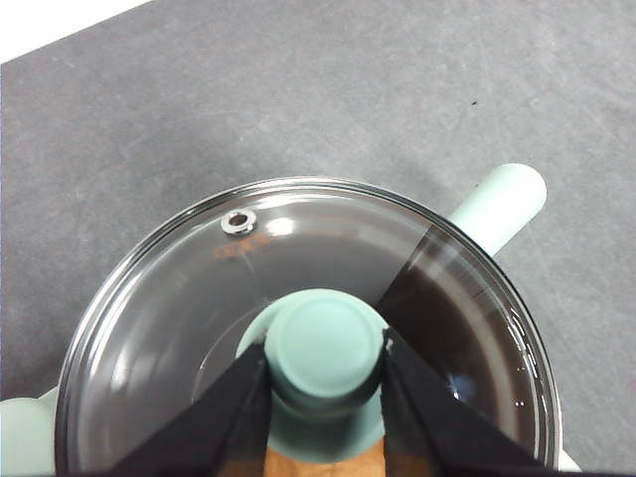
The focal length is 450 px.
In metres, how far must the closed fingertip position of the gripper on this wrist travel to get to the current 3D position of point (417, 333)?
0.058

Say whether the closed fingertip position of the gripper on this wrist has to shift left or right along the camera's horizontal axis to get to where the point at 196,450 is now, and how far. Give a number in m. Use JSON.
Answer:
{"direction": "left", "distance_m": 0.022}

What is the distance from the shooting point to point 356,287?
176 mm

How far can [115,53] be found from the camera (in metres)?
0.415

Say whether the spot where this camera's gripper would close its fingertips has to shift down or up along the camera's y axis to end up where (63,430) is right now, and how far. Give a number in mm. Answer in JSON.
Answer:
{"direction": "down", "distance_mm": 29}

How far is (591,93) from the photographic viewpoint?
425mm

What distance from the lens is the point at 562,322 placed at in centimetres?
32.5

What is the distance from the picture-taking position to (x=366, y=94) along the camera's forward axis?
0.410 m

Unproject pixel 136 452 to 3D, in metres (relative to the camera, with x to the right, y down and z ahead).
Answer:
(-0.030, 0.034, 0.073)

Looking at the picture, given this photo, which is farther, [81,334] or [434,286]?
[434,286]

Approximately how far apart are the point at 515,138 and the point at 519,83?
6.6 centimetres

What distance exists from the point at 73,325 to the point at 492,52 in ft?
1.420

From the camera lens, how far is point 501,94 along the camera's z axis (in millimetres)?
419

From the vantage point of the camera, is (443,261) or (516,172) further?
(516,172)

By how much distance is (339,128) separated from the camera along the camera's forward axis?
391 millimetres

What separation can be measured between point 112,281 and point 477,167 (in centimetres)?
31.1

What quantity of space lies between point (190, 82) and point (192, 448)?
0.386 metres

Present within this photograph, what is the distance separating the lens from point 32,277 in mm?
318

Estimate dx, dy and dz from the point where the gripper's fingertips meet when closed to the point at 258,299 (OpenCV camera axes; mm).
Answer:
(-26, -7, 46)

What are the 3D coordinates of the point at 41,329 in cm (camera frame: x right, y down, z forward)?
(-19.0, 6.1, 30.3)

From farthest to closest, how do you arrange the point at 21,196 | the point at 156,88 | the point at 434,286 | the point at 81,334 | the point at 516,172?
the point at 156,88 > the point at 21,196 > the point at 516,172 > the point at 434,286 > the point at 81,334

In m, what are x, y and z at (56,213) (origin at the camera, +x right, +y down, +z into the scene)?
(-0.203, -0.019, 0.342)

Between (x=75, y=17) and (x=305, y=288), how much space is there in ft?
1.311

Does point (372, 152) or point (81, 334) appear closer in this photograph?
point (81, 334)

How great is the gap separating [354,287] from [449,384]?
4.9 cm

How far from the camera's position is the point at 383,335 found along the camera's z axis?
0.115 meters

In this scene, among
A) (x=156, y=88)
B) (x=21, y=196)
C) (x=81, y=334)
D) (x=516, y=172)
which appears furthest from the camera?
(x=156, y=88)
